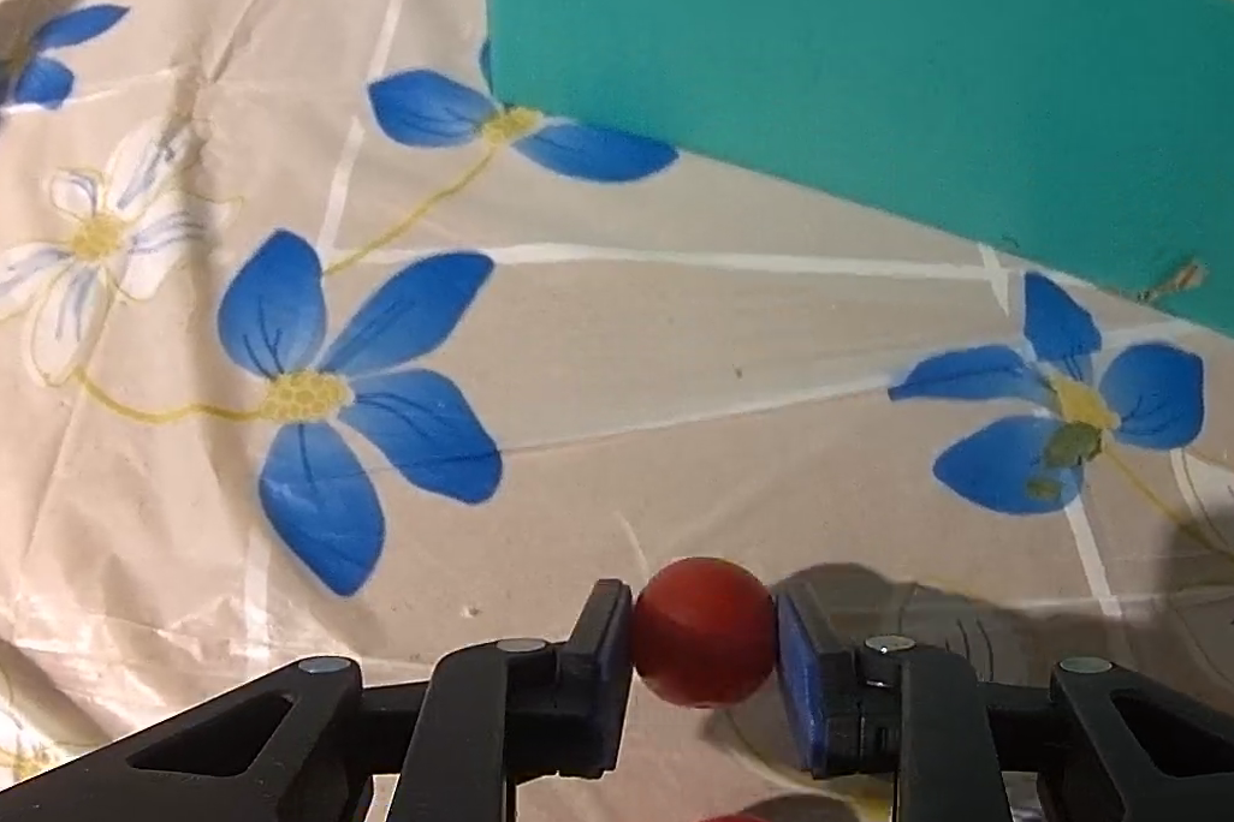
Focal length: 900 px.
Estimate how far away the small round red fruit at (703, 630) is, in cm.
14.4
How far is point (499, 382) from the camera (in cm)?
22.1
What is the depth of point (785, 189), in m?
0.273
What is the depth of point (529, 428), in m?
0.215
